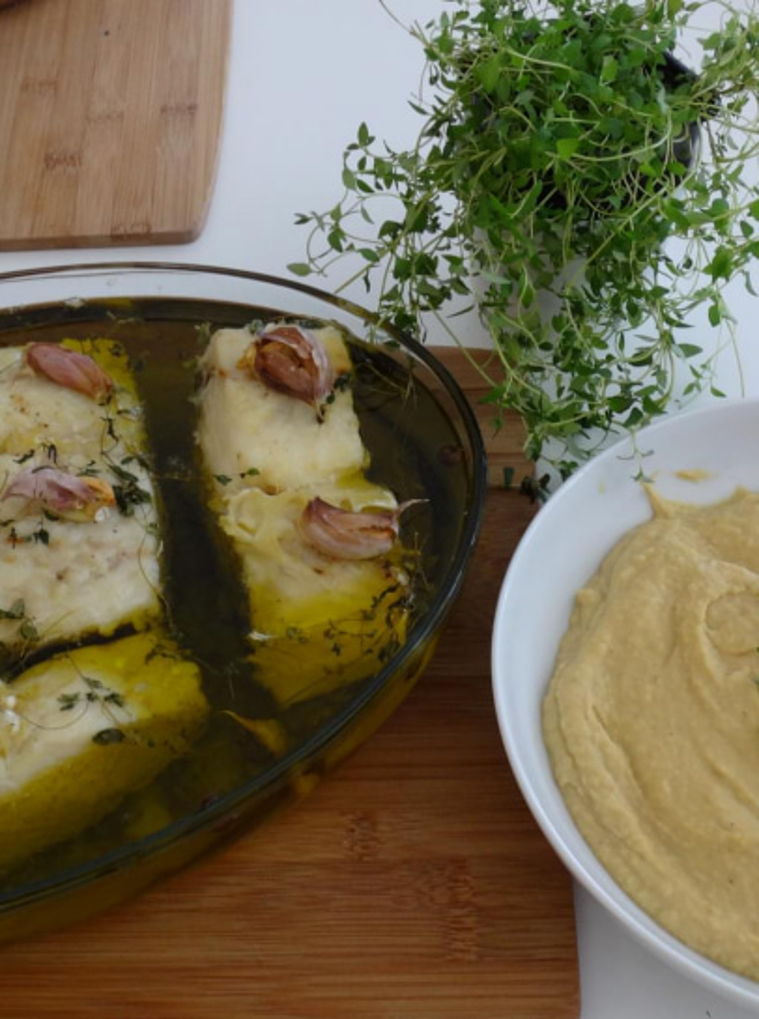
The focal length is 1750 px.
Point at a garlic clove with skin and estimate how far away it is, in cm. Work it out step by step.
Pixel: (350, 530)
Edge pixels: (301, 528), (397, 531)
Size in the image = sqrt((397 - 301)^2 + (531 - 528)^2) = 96 px
Physical size: about 3.1 cm
Distance from the camera = focal length * physical size / size in the image = 1750 * 3.1 / 96 = 56.5 cm
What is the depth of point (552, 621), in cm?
57.9
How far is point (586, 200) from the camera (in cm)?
56.9
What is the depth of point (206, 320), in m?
0.653
